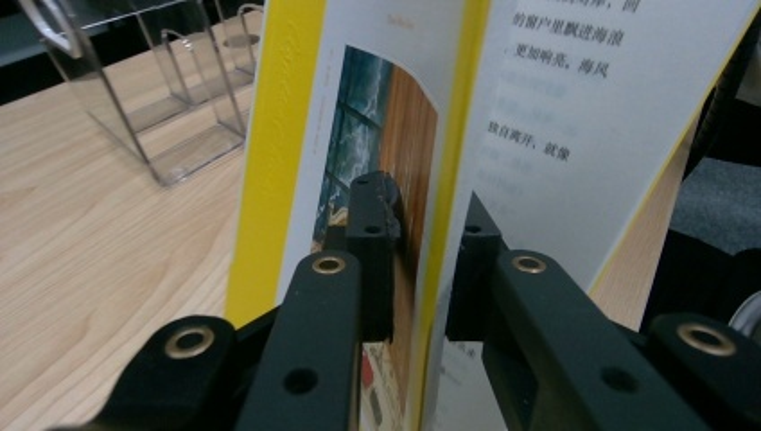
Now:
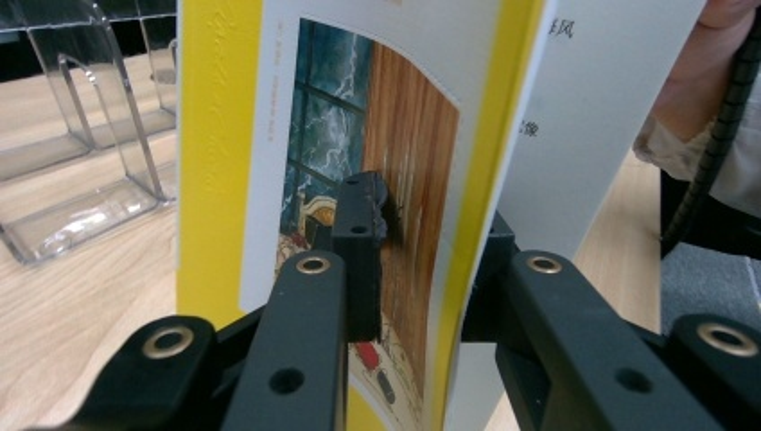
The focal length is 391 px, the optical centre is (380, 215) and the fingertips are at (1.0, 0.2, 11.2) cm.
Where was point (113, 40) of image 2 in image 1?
[204, 12]
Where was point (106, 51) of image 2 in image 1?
[199, 21]
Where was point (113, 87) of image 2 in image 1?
[207, 51]
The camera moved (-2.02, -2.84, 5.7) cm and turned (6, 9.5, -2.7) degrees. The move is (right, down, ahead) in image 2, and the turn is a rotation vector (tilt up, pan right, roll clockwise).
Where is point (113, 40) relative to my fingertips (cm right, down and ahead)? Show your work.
Same point in image 1: (204, 12)
Lens distortion: small
Corrected for the turn = (204, 12) rotated by (-6, -9.5, 2.7) degrees = (140, 36)
Parallax in x = 140 - 113 = 27 px
Pixels from centre = 140 - 380 = -240 px
Depth = (focal length * move right - pixels from centre * move ahead) / parallax = (391 * (-2.02) - (-240) * 5.7) / 27 = (-789.82 - (-1368)) / 27 = 578.18 / 27 = 21.4 cm
Right of the camera: about -14.7 cm
Down from the camera: about -9.8 cm
Offset = (right, down, depth) - fingertips = (-14.7, -9.8, 21.4) - (1.0, 0.2, 11.2) = (-15.7, -10.0, 10.2) cm
Between the fingers? no
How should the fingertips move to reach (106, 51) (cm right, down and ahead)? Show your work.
Same point in image 1: (199, 21)
Lens distortion: small
Corrected for the turn = (199, 21) rotated by (-6, -9.5, 2.7) degrees = (134, 44)
Parallax in x = 134 - 106 = 28 px
Pixels from centre = 134 - 380 = -246 px
Depth = (focal length * move right - pixels from centre * move ahead) / parallax = (391 * (-2.02) - (-246) * 5.7) / 28 = (-789.82 - (-1402.2)) / 28 = 612.38 / 28 = 21.9 cm
Right of the camera: about -15.6 cm
Down from the camera: about -9.3 cm
Offset = (right, down, depth) - fingertips = (-15.6, -9.3, 21.9) - (1.0, 0.2, 11.2) = (-16.6, -9.5, 10.7) cm
Between the fingers? no
